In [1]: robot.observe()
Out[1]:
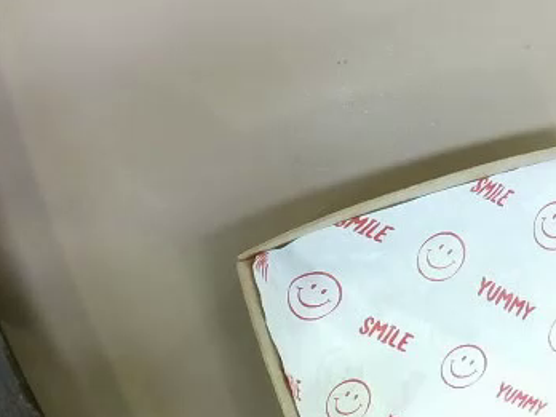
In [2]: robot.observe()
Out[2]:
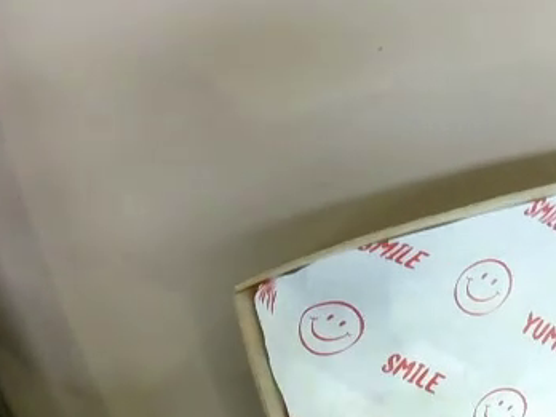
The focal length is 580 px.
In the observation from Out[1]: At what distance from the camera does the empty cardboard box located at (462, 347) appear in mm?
199 mm
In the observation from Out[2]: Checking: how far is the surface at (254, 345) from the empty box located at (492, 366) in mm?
74 mm
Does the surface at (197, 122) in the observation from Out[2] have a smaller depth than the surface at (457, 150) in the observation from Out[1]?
yep
